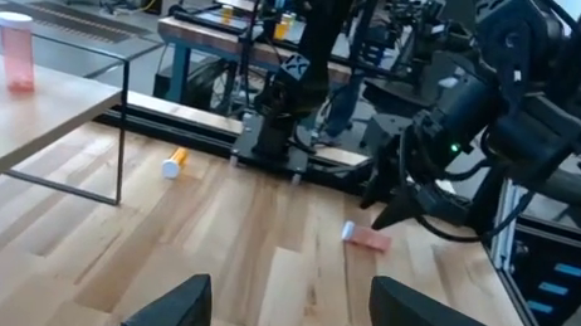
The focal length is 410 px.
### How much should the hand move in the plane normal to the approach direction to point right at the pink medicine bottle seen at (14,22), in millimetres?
left 220, up 100

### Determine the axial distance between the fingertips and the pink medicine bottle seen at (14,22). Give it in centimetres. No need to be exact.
28

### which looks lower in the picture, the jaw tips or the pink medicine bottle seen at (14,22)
the jaw tips

